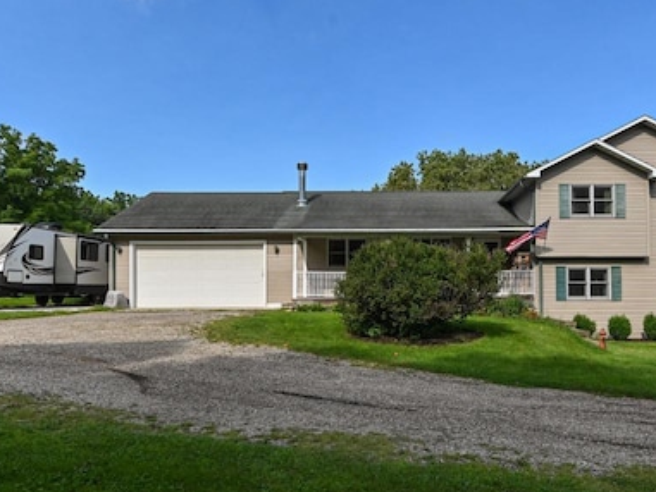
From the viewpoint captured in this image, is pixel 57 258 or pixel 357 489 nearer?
pixel 357 489

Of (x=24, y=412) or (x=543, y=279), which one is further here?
(x=543, y=279)

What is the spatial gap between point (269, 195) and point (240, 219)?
10.8ft

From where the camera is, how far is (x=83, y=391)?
6.94 m

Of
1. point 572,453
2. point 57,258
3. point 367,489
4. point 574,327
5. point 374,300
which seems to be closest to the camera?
point 367,489

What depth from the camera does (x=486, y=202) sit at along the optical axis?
69.1 ft

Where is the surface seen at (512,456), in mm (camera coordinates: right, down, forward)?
(1686, 1930, 4448)

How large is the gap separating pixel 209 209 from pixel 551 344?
14.4 m

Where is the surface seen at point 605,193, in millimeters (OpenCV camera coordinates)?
(9621, -1836, 16942)

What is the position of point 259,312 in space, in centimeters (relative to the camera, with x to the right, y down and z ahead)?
(-205, 211, 1665)

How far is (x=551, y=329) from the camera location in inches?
545

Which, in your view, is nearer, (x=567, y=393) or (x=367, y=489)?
(x=367, y=489)

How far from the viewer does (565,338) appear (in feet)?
43.0

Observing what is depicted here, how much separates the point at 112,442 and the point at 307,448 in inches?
65.4

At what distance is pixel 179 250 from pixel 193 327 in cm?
713

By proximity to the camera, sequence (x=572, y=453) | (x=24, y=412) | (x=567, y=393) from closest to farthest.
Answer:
(x=572, y=453), (x=24, y=412), (x=567, y=393)

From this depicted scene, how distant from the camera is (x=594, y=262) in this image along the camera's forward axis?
1678cm

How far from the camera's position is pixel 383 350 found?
1094cm

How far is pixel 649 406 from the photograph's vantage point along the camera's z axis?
658cm

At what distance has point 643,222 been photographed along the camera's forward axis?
1648cm

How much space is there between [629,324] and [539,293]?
124 inches

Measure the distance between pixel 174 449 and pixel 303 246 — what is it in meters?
14.7

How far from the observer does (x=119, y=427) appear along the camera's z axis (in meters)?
5.30
